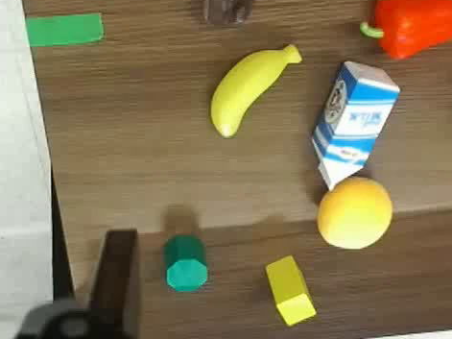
est. distance the green block located at column 187, row 263 to the banana located at column 253, row 88 (cm): 18.4
camera-to-plushy distance (cm): 66.5
farther of the carton and the yellow block located at column 290, row 292: yellow block
the pepper depth (from camera) (cm): 56.5
the plushy width (cm): 7.1
